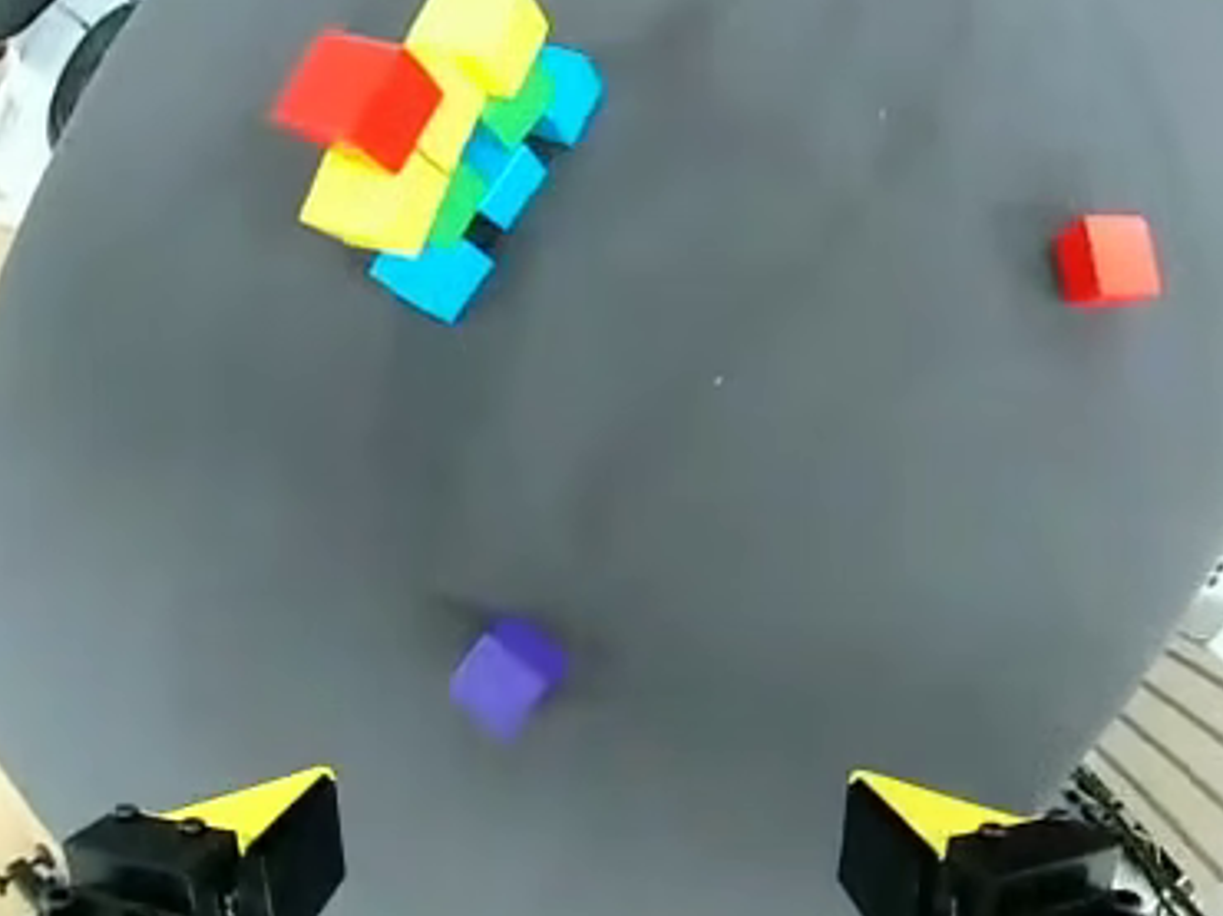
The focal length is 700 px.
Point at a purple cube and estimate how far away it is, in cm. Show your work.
Position in the image: (507, 676)
Edge pixels: (471, 642), (540, 703)
Apparent size = √((540 − 471)² + (703 − 642)²) = 92 px
Actual size ≈ 3.4 cm
Distance from the camera = focal length × actual size / apparent size = 700 × 3.4 / 92 = 25.9 cm
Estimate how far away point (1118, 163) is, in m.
0.199
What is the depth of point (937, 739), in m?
0.244
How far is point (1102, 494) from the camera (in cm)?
21.9
